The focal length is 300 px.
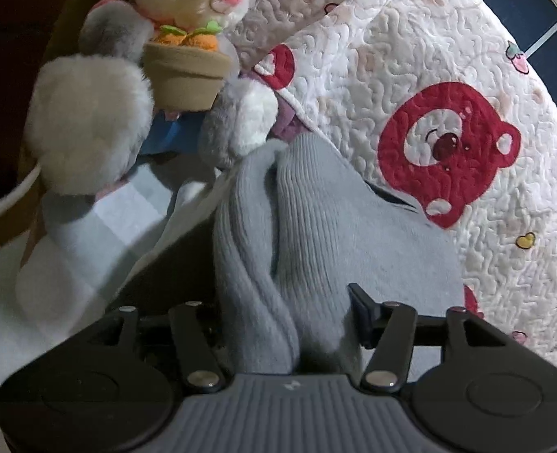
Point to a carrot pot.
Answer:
(182, 62)

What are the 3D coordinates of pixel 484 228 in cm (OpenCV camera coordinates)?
(34.5, 0.5, 43.4)

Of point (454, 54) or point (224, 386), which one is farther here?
point (454, 54)

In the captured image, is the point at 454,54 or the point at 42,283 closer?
the point at 42,283

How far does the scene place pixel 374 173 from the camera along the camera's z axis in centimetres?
44.7

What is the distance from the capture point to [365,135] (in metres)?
0.43

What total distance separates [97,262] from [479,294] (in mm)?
597

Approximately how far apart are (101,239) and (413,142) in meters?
0.43

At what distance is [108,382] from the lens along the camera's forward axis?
0.180 ft

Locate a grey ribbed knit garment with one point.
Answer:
(312, 229)

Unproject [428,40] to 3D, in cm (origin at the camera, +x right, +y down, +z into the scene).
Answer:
(22.4, -28.2, 36.2)

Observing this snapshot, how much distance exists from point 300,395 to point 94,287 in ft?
0.83

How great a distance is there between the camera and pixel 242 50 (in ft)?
1.23

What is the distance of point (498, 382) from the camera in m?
0.05

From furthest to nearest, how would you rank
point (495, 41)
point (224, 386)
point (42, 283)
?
point (495, 41) > point (42, 283) > point (224, 386)

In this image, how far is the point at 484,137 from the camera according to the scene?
38.6cm

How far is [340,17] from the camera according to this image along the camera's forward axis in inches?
14.27

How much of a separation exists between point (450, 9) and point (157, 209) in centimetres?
53.4

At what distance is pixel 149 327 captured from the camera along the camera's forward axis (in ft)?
0.28
